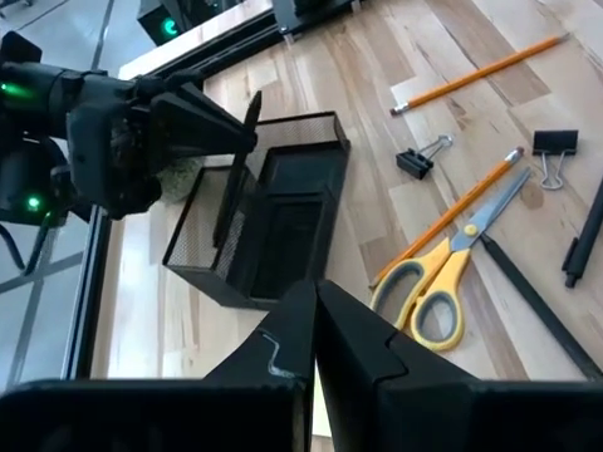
The distance between the lens and the surface at x=466, y=106 is 16.8 in.
A straight line from the surface at x=422, y=408 to the surface at x=466, y=106 would be 17.2 in long.
In this image, the surface at x=78, y=50 is behind the surface at x=13, y=270 by roughly 53.7 in.
